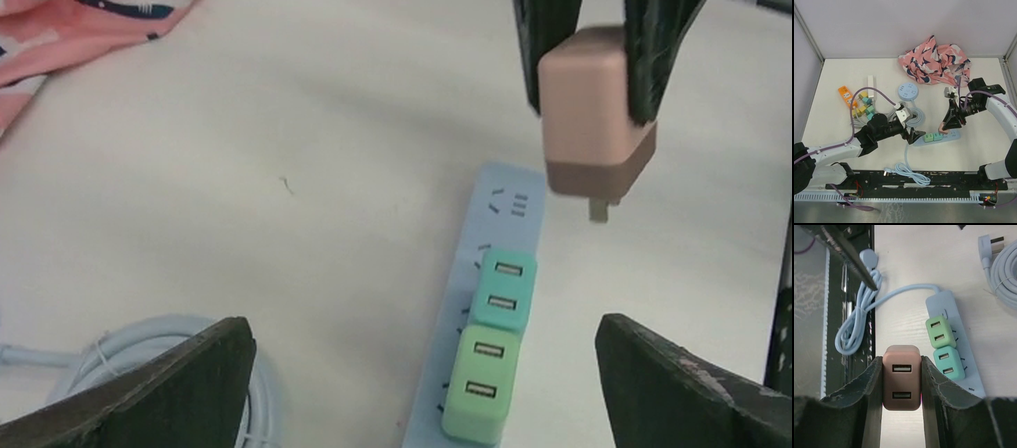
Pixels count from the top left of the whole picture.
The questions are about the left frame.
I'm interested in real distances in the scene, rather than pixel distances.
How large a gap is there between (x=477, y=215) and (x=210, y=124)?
0.658ft

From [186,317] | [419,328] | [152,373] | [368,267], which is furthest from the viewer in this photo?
[368,267]

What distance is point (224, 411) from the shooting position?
12.9cm

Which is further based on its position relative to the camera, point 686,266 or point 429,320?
point 686,266

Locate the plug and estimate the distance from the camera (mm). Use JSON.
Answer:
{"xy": [595, 104], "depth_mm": 171}

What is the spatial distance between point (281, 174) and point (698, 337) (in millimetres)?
275

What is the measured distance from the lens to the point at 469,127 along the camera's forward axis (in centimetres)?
42.7

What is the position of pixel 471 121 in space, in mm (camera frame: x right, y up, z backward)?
(54, 73, -431)

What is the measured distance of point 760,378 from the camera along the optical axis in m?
0.318

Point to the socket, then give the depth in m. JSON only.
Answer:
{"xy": [510, 207], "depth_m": 0.352}

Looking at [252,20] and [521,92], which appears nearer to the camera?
[521,92]

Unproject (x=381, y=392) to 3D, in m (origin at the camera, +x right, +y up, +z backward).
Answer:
(-0.007, -0.089, -0.313)

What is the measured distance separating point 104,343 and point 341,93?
24.1cm

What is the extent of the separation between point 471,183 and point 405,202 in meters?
0.046

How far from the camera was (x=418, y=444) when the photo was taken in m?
0.270

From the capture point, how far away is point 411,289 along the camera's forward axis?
0.350 metres

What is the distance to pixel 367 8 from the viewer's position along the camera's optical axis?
1.651 feet

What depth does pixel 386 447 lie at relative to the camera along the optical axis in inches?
11.67

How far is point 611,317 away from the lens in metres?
0.138
